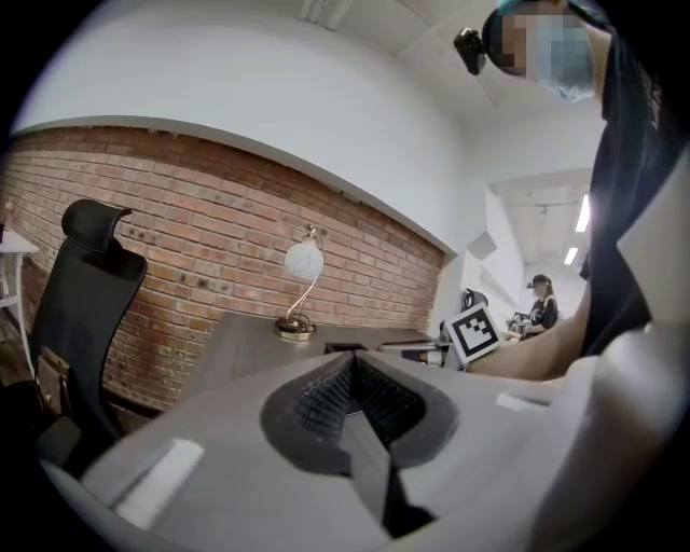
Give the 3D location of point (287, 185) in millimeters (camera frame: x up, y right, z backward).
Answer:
(398, -265, -656)

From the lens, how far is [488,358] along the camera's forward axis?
0.161 metres

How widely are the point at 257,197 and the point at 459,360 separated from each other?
0.808 meters

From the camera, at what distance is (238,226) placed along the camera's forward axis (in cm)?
58.2

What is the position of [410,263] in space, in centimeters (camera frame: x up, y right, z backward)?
(7.3, 43.2, -105.8)

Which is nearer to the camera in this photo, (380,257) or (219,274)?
(219,274)

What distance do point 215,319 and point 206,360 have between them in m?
0.372

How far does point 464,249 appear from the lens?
3.637 feet

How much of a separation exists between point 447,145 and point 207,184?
1704 mm

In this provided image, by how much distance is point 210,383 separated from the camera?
0.215 meters

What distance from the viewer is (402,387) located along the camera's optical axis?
0.217 ft

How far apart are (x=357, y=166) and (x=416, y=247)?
0.679 metres

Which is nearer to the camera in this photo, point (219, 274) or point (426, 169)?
point (219, 274)

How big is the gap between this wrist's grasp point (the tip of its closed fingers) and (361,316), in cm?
81.4

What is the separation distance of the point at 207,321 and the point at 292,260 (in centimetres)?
47.5

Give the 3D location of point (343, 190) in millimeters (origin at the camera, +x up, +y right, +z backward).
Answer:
(402, -14, -726)

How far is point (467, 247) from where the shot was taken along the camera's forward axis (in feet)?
3.593

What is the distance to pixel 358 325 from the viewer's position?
2.934 feet

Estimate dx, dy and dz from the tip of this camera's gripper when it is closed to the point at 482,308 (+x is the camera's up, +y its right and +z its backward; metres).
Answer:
(0.006, 0.179, -0.073)

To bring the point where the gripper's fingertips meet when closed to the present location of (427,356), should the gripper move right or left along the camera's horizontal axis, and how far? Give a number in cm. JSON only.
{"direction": "right", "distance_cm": 11.2}

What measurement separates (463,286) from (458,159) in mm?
1160

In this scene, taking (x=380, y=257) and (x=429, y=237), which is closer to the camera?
(x=380, y=257)

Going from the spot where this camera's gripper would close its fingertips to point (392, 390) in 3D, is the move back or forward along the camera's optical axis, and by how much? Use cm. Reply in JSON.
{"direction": "back", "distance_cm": 3.9}

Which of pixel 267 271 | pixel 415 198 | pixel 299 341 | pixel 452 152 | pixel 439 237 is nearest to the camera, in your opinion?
pixel 299 341

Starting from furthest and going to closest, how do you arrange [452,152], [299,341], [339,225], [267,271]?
[452,152] → [339,225] → [267,271] → [299,341]

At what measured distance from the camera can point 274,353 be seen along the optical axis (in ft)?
1.342

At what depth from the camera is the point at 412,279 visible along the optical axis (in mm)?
1079
